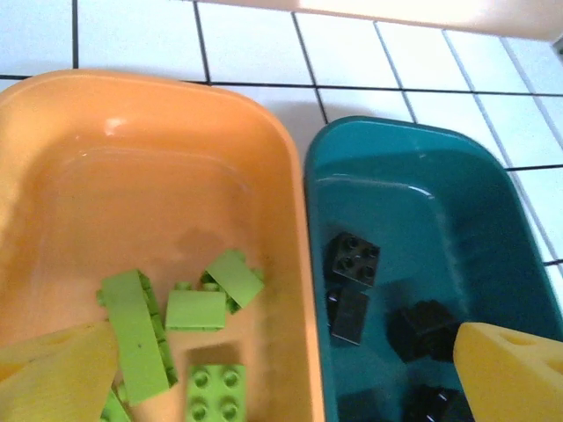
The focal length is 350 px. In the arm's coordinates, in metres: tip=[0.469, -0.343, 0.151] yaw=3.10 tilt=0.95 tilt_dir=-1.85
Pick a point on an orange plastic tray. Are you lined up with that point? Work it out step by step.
Orange plastic tray: at (53, 176)
Spot straight below the gripper: (213, 361)
Offset right in the picture ≈ -0.111 m
Offset up in the picture ≈ 0.103 m
Picture right, in the arm's axes = (cos(yaw), sin(yaw)) = (cos(3.10), sin(3.10)) = (-0.999, 0.042)
Picture up, in the arm's axes = (-sin(yaw), cos(yaw)) = (-0.042, -0.999)
Move = offset right × picture right + offset up × picture up = -0.111 × (-0.999, 0.042) + 0.103 × (-0.042, -0.999) = (0.107, -0.108) m
Goal = tip + move = (0.469, -0.343) + (0.107, -0.108) = (0.576, -0.451) m
Length of the move = √(0.107² + (-0.108)²) = 0.152 m
Lined up (within 0.02 m)? 0.152 ≥ 0.02, so no
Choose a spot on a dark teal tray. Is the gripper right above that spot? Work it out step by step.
Dark teal tray: at (493, 176)
Spot straight below the gripper: (213, 361)
Offset right in the picture ≈ 0.187 m
Offset up in the picture ≈ 0.128 m
Picture right, in the arm's axes = (cos(yaw), sin(yaw)) = (cos(3.10), sin(3.10)) = (-0.999, 0.042)
Picture up, in the arm's axes = (-sin(yaw), cos(yaw)) = (-0.042, -0.999)
Move = offset right × picture right + offset up × picture up = 0.187 × (-0.999, 0.042) + 0.128 × (-0.042, -0.999) = (-0.192, -0.120) m
Goal = tip + move = (0.469, -0.343) + (-0.192, -0.120) = (0.277, -0.463) m
Length of the move = √((-0.192)² + (-0.120)²) = 0.226 m
Lined up (within 0.02 m)? 0.226 ≥ 0.02, so no
